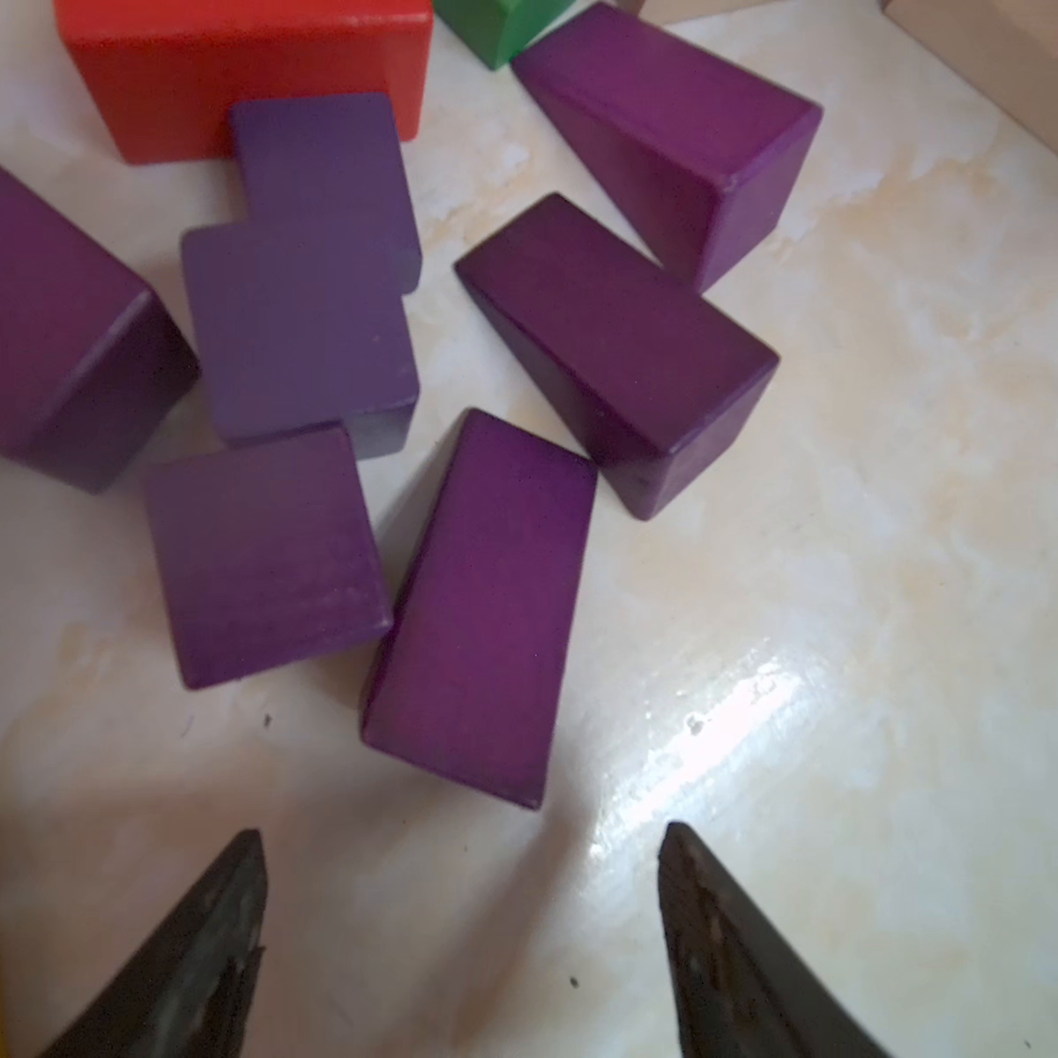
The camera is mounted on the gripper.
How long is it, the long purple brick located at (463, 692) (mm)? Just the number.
59

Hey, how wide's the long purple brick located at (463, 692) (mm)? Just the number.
28

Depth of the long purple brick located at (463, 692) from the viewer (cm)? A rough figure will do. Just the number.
9

